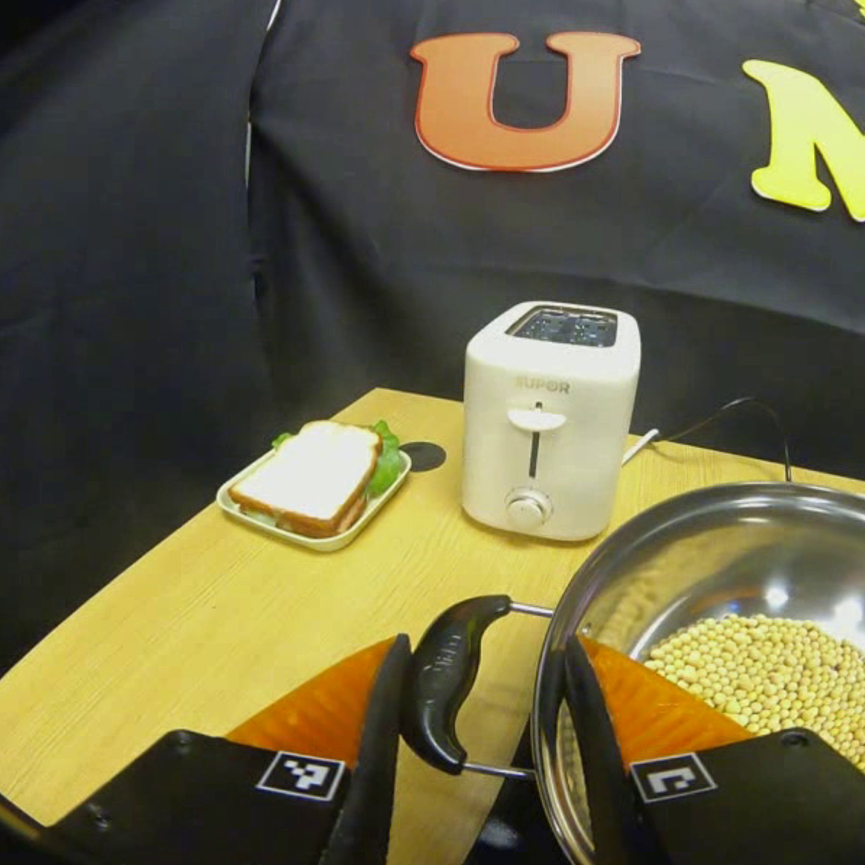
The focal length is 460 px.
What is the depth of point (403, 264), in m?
0.555
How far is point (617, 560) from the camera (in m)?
0.190
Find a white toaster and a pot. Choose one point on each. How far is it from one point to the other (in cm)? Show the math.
White toaster: pixel (554, 357), depth ~ 28.1 cm
Pot: pixel (786, 549), depth ~ 22.7 cm
Gap across the image ~ 18.6 cm
Depth gap = 28.1 - 22.7 = 5.4 cm
Total distance = sqrt(gap across the image**2 + depth gap**2) = sqrt(18.6**2 + 5.4**2) = 19.4 cm
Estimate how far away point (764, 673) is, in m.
0.186
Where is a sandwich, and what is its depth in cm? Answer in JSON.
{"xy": [303, 487], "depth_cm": 31.5}
